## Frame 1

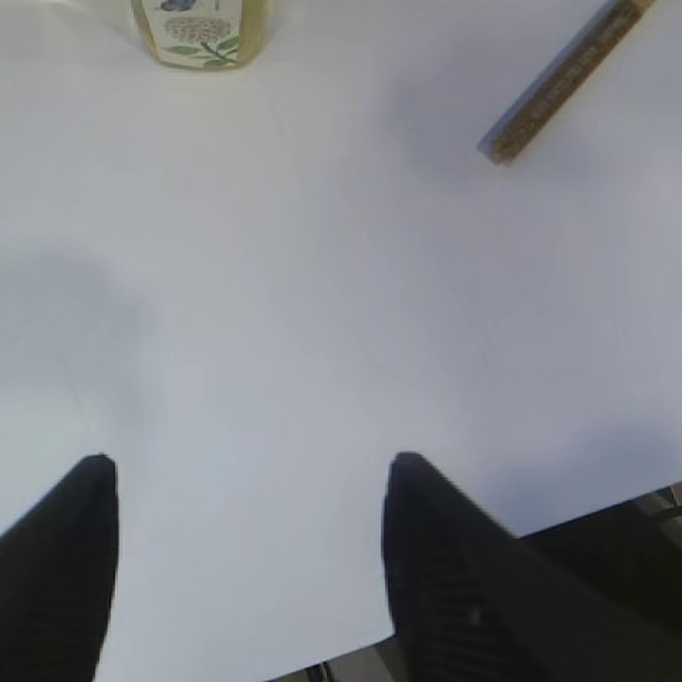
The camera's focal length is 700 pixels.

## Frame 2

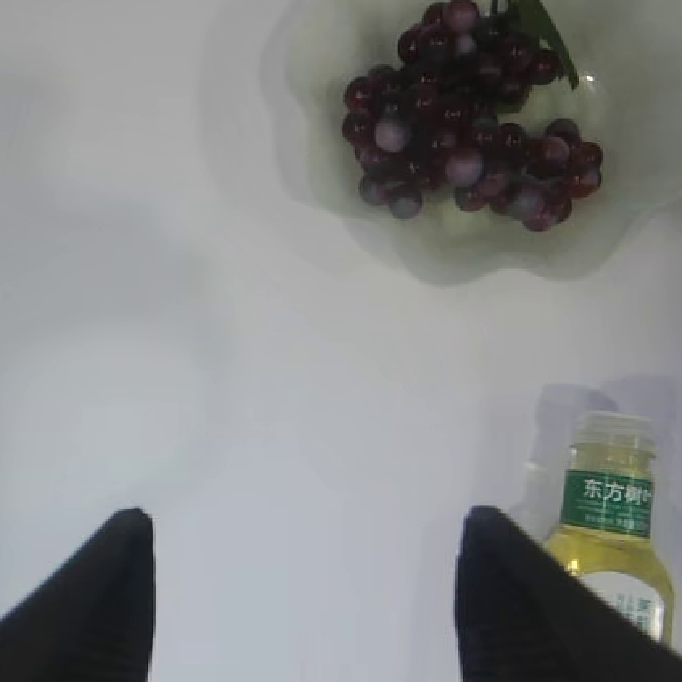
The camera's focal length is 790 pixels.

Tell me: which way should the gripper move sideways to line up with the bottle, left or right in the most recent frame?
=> right
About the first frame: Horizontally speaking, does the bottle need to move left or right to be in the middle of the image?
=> right
